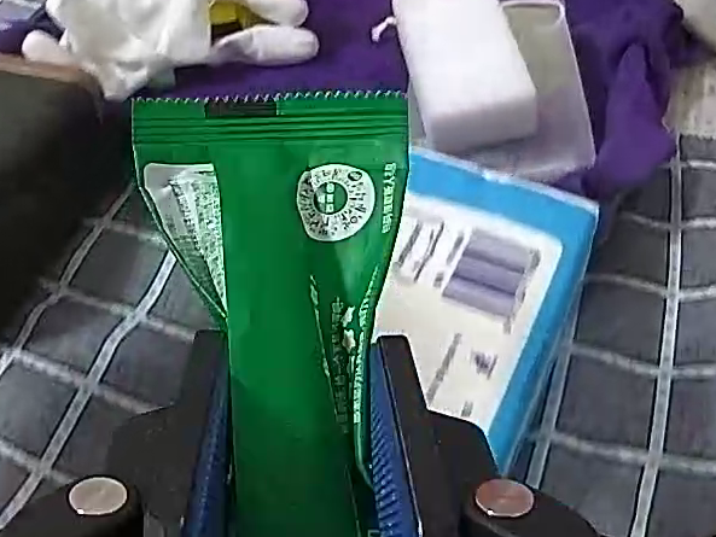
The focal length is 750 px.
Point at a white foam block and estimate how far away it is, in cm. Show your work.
Pixel: (470, 82)
Endpoints: (409, 78), (521, 50)
Apparent size = √((521 − 409)² + (78 − 50)²) = 115 px
True size ≈ 5.1 cm
Distance from the camera = focal length × true size ÷ apparent size = 750 × 5.1 ÷ 115 = 33.3 cm
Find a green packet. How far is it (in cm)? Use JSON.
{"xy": [275, 197], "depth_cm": 12.8}
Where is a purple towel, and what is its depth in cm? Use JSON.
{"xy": [632, 39], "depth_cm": 35.1}
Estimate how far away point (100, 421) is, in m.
0.264
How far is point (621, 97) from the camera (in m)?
0.325
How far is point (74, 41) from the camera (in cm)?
37.2
